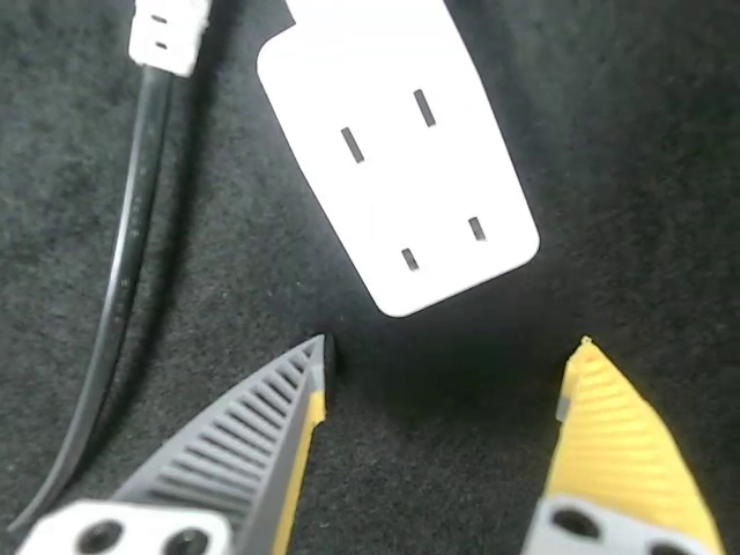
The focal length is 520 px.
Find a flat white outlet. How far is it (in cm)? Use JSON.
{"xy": [399, 174], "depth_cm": 8.1}
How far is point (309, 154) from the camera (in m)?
0.08
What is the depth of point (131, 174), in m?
0.09
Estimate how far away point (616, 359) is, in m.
0.12
